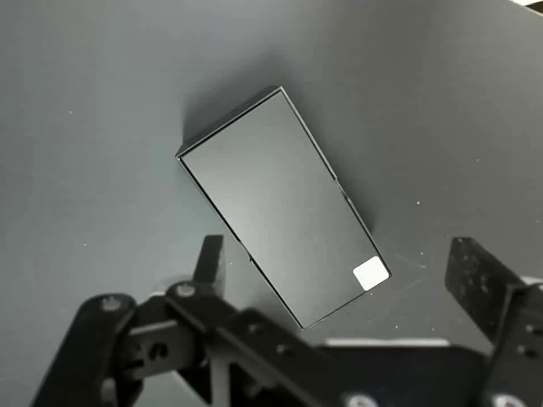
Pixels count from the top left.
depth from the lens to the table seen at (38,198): 396 millimetres or so.
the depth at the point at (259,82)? Maybe 391 millimetres.
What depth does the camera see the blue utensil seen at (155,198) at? I can't see the blue utensil here.
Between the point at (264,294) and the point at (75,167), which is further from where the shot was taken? The point at (264,294), by depth.
